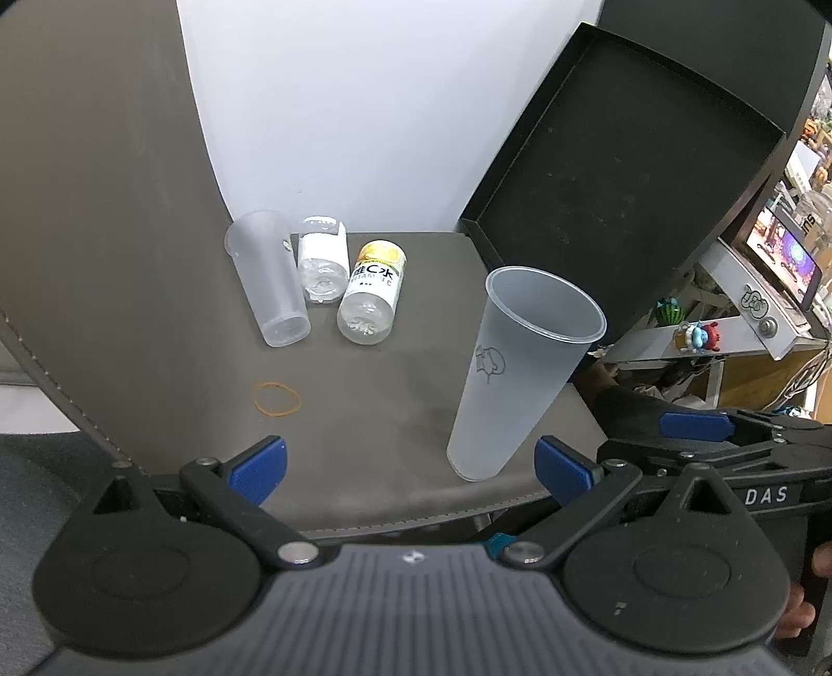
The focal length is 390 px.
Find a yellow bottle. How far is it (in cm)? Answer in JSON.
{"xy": [372, 291], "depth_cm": 40.5}
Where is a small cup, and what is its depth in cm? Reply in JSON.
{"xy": [268, 278], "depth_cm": 38.9}
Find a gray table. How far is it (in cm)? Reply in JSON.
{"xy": [156, 260], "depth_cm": 24.5}
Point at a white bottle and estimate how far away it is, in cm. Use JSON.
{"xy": [323, 265], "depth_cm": 42.3}
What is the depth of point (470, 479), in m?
0.359
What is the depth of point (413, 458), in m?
0.363
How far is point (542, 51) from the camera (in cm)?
41.9
